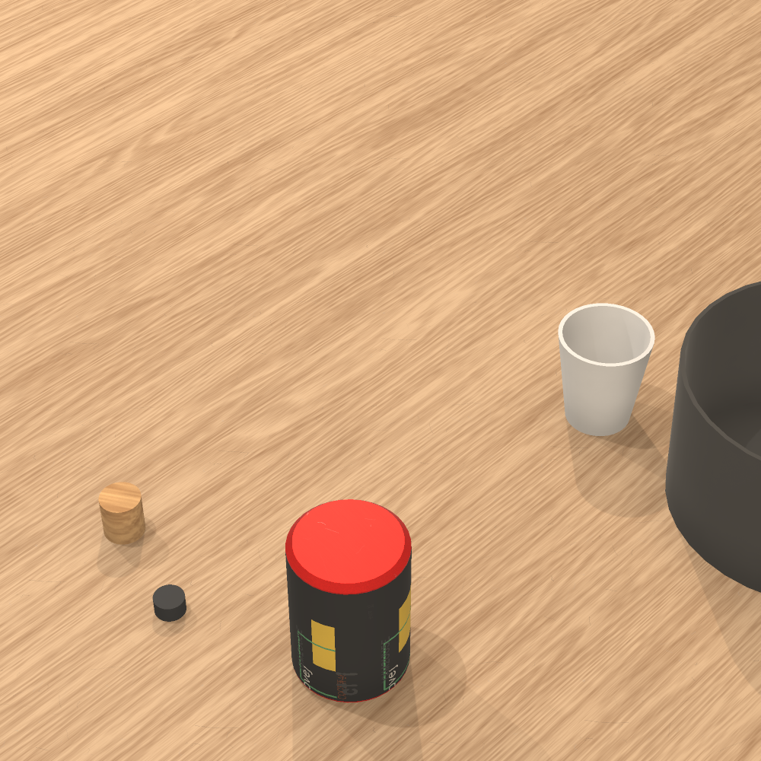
[INFO] point (255, 655) depth (from camera): 107.9 cm
[INFO] depth of the cup at (599, 384): 118.1 cm
[INFO] point (151, 63) depth from viewpoint: 158.8 cm
[INFO] the can at (349, 599) camera depth: 98.2 cm
[INFO] viewer distance to the cylinder at (122, 513): 112.8 cm
